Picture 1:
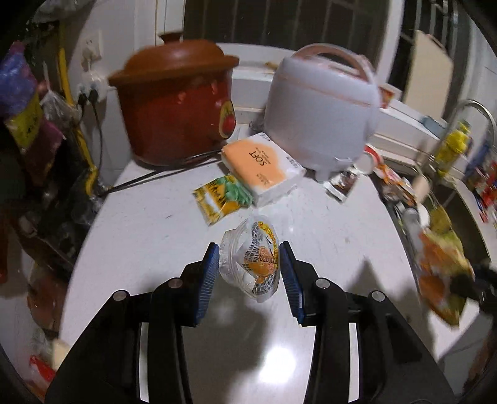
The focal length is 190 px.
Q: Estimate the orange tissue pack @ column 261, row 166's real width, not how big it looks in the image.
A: The orange tissue pack @ column 261, row 166 is approximately 0.113 meters in width.
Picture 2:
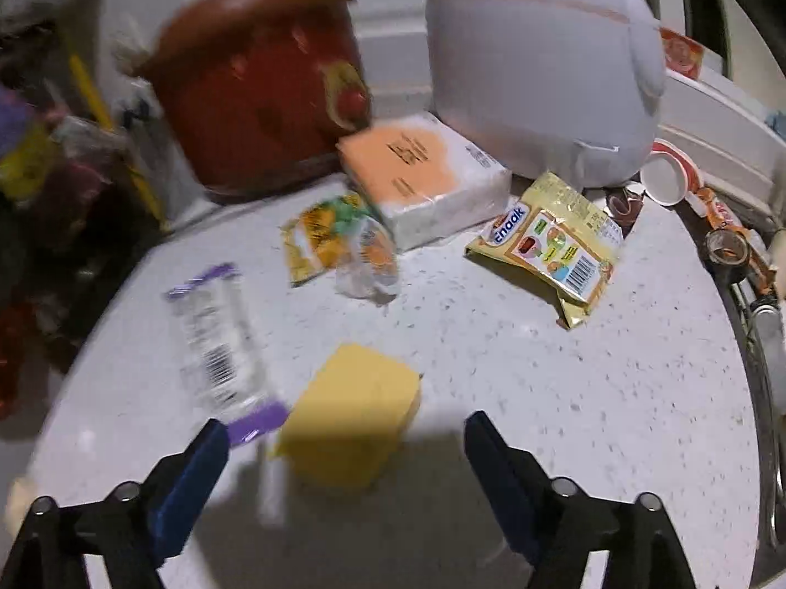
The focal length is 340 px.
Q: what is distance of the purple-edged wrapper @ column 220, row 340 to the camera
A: The purple-edged wrapper @ column 220, row 340 is at a depth of 0.181 meters.
